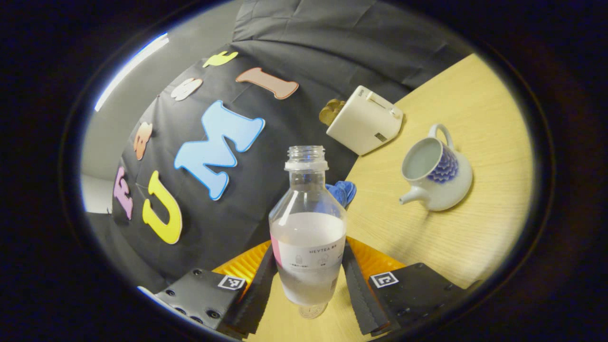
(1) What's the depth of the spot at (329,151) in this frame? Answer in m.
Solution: 0.552
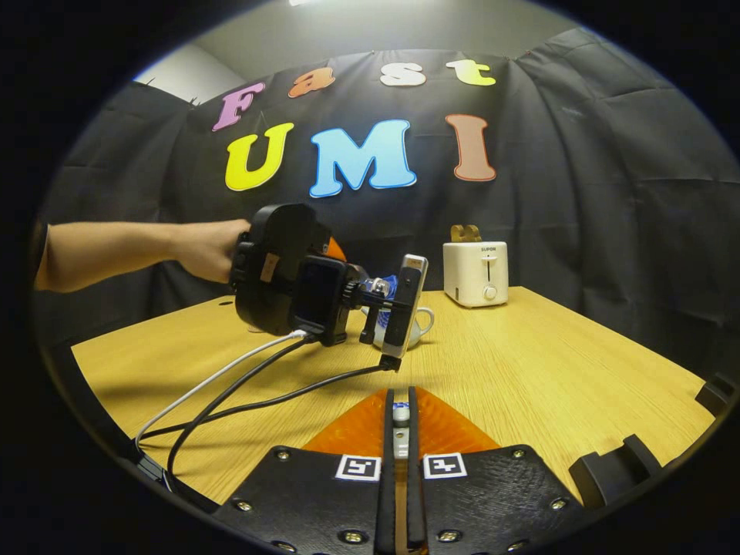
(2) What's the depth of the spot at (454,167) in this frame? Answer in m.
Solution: 0.682
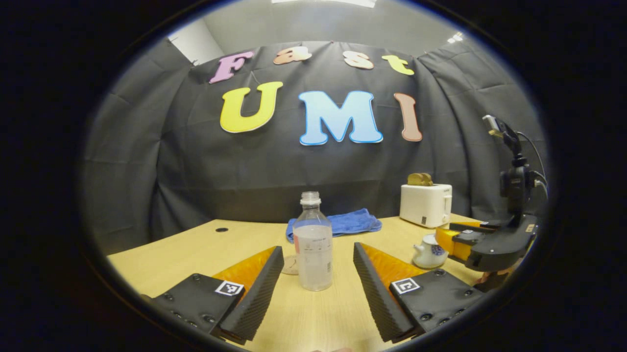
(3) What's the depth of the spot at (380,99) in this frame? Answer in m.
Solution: 0.643
